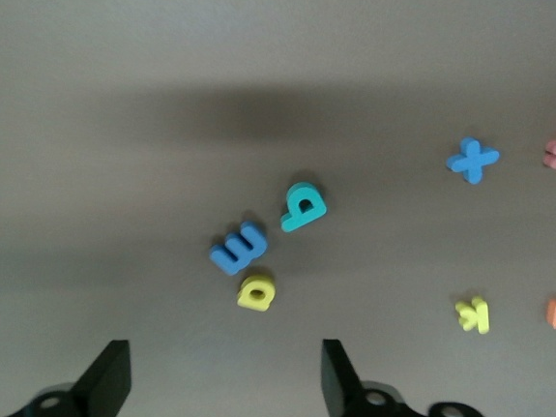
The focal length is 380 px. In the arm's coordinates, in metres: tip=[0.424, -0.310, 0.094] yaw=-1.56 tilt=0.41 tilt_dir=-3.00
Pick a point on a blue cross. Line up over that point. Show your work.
Blue cross: at (475, 157)
Spot straight below the gripper: (224, 235)
Offset right in the image ≈ 0.158 m
Offset up in the image ≈ 0.049 m
Image right, in the arm's axes = (cos(yaw), sin(yaw)) = (cos(-1.56), sin(-1.56)) = (0.011, -1.000)
Image up, in the arm's axes = (-sin(yaw), cos(yaw)) = (1.000, 0.011)
Move = offset right · image right + offset up · image up = 0.158 · (0.011, -1.000) + 0.049 · (1.000, 0.011) = (0.051, -0.157) m
New position = tip + move = (0.424, -0.310) + (0.051, -0.157) = (0.475, -0.467) m
Distance to move = √(0.051² + (-0.157)²) = 0.165 m
Lined up to begin with (within 0.02 m)? 0.165 ≥ 0.02, so no
